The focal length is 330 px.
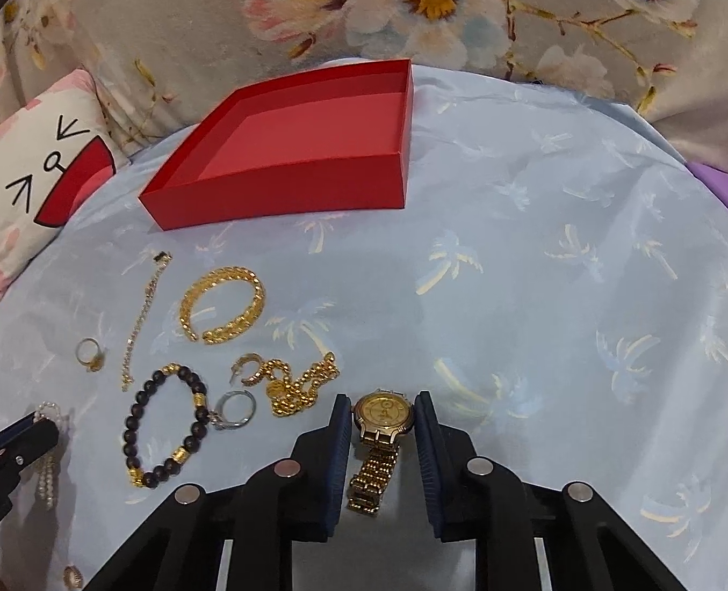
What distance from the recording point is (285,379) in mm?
152

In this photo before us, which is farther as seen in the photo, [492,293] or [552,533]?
[492,293]

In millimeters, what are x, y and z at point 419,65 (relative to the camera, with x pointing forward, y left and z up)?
(389, -73, 334)

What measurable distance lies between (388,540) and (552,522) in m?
0.066

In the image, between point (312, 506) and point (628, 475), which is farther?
point (628, 475)

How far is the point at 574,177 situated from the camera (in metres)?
0.247

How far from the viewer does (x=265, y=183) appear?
23.2 centimetres

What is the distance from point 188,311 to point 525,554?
0.214m

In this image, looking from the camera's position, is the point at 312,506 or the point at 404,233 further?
the point at 404,233

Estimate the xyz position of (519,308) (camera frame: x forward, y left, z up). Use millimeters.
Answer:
(163, -83, -6)

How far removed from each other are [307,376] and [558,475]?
121 mm

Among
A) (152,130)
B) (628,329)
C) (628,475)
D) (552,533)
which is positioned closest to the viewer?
(552,533)

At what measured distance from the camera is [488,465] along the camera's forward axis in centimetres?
7.3

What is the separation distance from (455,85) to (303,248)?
12.31 inches

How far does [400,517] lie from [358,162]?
0.664 ft

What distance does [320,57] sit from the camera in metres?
0.400

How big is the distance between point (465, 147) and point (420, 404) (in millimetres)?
270

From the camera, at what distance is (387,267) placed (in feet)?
0.649

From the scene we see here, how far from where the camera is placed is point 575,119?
288 millimetres

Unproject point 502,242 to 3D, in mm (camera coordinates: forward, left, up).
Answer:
(201, -89, 36)

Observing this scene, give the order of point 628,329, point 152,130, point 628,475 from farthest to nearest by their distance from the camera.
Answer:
point 152,130
point 628,329
point 628,475

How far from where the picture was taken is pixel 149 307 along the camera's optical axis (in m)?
0.208

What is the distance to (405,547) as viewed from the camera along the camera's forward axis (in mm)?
94
